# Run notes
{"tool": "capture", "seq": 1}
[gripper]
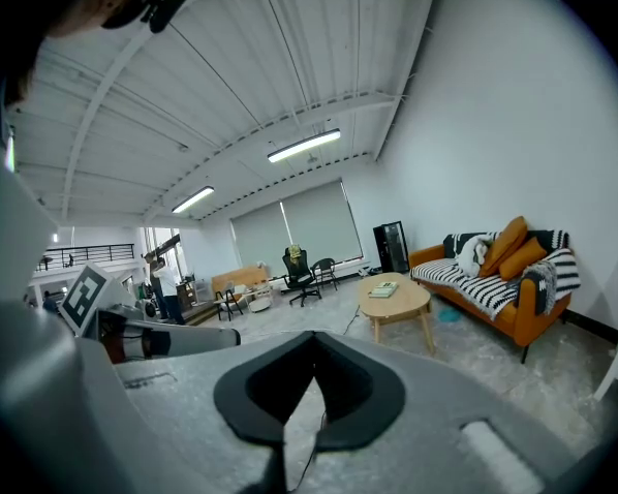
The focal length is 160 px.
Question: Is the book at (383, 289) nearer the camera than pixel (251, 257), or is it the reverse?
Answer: book at (383, 289)

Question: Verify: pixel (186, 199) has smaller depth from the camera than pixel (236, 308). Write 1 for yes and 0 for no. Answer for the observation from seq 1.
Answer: 1

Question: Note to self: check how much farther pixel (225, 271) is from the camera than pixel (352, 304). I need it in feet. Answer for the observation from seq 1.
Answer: 7.1

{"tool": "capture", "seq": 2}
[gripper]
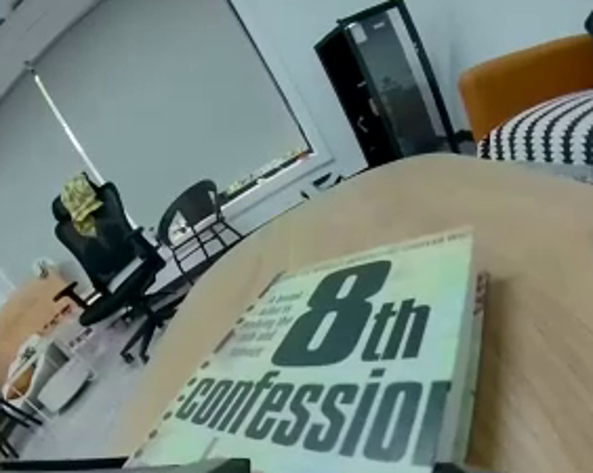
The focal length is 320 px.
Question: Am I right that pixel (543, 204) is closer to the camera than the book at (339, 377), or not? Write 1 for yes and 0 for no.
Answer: 0

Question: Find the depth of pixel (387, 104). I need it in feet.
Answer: 5.9

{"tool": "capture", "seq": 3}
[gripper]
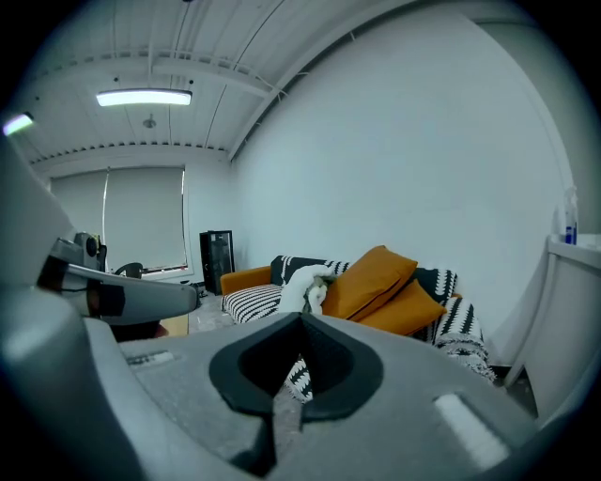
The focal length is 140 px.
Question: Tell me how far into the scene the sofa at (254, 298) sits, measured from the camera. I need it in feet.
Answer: 3.5

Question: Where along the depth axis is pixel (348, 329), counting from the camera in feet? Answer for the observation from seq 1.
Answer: 5.1

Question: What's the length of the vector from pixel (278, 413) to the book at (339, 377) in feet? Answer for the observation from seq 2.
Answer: 0.1

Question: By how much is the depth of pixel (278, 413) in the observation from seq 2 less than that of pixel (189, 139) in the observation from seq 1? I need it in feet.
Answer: 4.9

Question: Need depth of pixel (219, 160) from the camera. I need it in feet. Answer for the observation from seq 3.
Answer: 8.6

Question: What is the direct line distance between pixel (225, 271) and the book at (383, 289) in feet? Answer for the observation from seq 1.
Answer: 14.6

